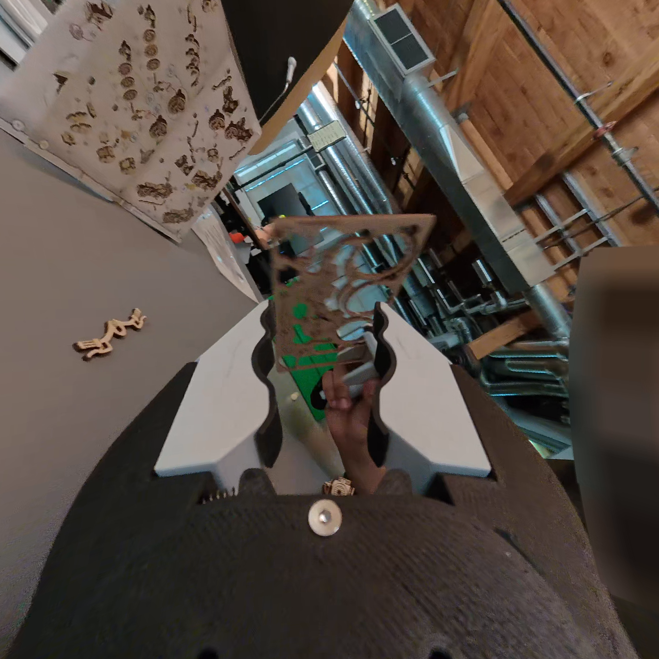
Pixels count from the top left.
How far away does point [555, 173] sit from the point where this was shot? 2.495m or so.
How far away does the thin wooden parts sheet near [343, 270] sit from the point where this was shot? 0.175m or so.
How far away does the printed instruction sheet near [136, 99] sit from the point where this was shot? 0.192m or so.
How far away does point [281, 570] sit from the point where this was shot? 0.044m or so.
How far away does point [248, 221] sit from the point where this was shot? 2.729m or so.
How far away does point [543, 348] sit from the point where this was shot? 2.507m or so.
